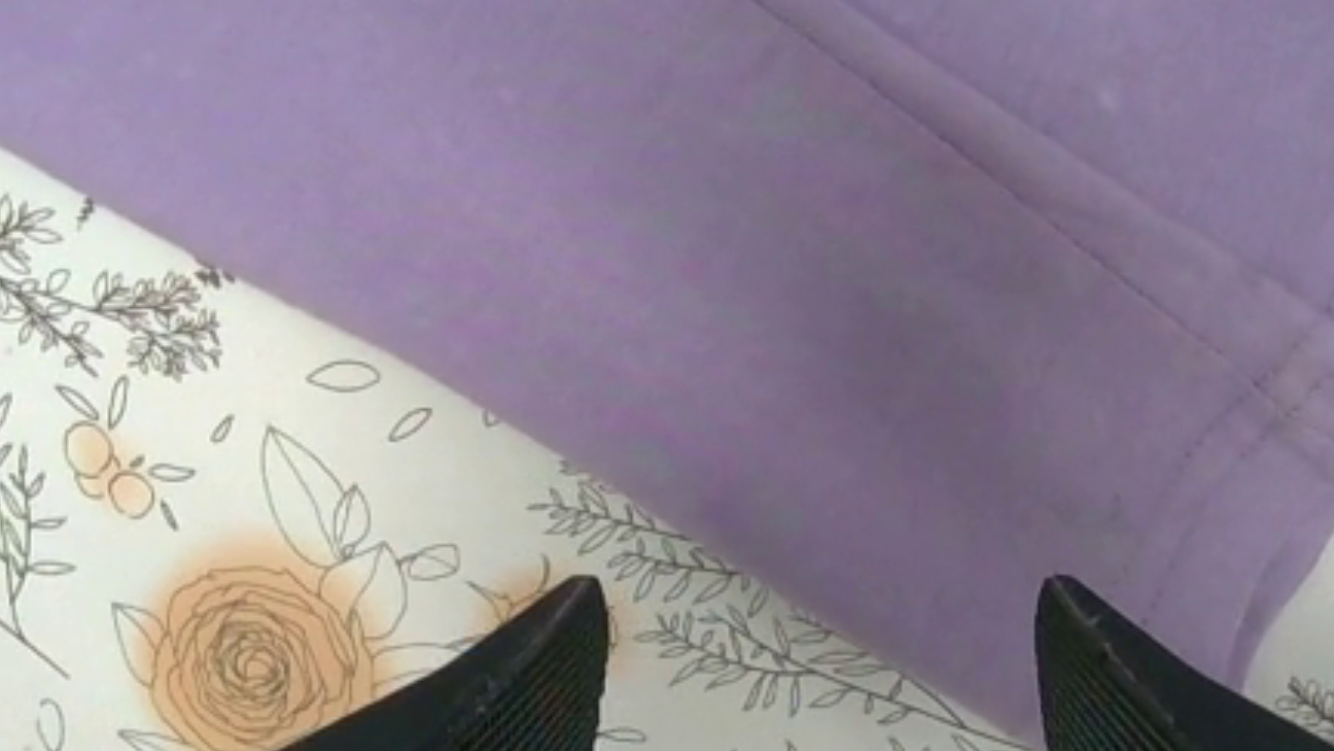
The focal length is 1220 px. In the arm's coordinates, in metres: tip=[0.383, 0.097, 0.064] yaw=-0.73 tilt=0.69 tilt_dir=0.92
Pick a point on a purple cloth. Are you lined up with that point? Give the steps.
Purple cloth: at (961, 137)
Going straight down, the gripper lands at: (844, 506)
Gap right in the picture ≈ 0.018 m
Gap up in the picture ≈ 0.059 m
Picture right, in the arm's axes = (cos(yaw), sin(yaw)) = (cos(-0.73), sin(-0.73)) = (0.745, -0.667)
Picture up, in the arm's axes = (-sin(yaw), cos(yaw)) = (0.667, 0.745)
Move = gap right * picture right + gap up * picture up = 0.018 * (0.745, -0.667) + 0.059 * (0.667, 0.745) = (0.053, 0.032) m
Goal = tip + move = (0.383, 0.097) + (0.053, 0.032) = (0.436, 0.129) m
Distance to move = sqrt(0.053^2 + 0.032^2) = 0.062 m
Lined up (within 0.02 m)? 0.062 >= 0.02, so no
